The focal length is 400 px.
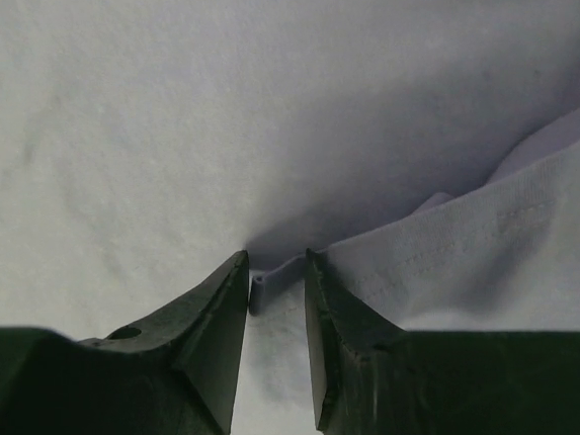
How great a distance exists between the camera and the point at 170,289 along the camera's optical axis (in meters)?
0.163

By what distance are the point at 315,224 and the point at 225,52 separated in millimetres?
64

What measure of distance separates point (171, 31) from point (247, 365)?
13.0 centimetres

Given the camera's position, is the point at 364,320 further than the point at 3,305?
No

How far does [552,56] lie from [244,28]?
3.51 inches

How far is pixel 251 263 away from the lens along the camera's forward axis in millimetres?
153

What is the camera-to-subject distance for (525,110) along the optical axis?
11.9 centimetres

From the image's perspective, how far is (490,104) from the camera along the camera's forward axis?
119 millimetres

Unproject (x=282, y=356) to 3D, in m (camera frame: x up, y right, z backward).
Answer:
(-0.056, -0.003, -0.162)

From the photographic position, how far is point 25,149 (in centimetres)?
14.2

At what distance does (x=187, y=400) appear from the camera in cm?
7.0

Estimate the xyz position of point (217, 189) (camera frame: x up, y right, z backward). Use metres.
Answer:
(0.010, -0.026, -0.141)

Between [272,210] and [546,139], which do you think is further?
[272,210]

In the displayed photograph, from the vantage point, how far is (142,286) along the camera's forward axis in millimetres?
164

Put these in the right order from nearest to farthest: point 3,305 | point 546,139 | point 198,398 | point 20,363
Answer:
point 20,363
point 198,398
point 546,139
point 3,305

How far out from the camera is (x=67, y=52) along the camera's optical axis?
12.5cm

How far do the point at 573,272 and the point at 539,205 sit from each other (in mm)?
40

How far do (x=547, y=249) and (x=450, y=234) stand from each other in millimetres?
32

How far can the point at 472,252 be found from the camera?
12.5cm

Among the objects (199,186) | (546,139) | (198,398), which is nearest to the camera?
(198,398)

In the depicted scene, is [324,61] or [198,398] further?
[324,61]

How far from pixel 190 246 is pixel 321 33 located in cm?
8.9

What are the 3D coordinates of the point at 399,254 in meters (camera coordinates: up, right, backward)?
(-0.012, 0.036, -0.132)
